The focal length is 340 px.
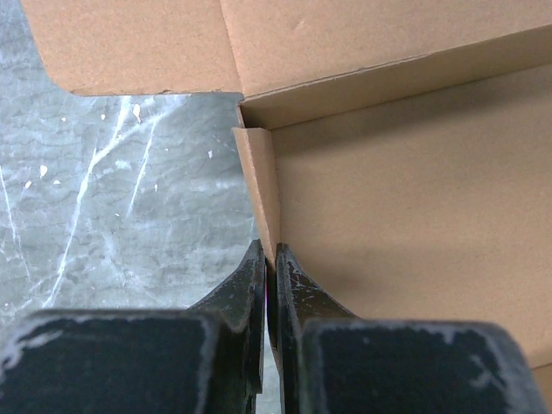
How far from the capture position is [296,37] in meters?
0.124

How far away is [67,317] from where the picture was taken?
0.110 ft

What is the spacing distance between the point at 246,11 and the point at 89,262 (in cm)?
17.2

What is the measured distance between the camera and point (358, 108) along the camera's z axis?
0.181 m

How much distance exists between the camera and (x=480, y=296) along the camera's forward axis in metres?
0.199

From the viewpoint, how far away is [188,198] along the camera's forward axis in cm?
20.4

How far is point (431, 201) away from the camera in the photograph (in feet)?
0.621

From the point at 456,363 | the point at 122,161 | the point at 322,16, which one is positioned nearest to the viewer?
the point at 456,363

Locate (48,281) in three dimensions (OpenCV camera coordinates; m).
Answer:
(-0.142, 0.047, 0.212)

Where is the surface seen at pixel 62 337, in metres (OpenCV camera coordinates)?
(-0.020, 0.013, 0.032)

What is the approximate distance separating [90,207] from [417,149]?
0.192 metres

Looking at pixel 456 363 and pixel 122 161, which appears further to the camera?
pixel 122 161

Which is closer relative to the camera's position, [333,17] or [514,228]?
[333,17]

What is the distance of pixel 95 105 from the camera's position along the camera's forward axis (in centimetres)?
19.6

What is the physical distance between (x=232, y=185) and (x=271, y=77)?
0.090 metres

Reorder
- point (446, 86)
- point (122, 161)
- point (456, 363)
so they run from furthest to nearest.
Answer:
point (122, 161), point (446, 86), point (456, 363)

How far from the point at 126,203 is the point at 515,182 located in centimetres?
22.6

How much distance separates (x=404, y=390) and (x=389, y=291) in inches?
6.86

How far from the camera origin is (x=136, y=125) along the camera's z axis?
0.650ft

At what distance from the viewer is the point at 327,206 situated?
7.38 inches

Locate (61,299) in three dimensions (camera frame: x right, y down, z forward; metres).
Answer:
(-0.135, 0.059, 0.213)

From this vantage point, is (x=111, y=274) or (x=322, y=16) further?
(x=111, y=274)

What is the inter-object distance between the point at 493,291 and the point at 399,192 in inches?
3.35
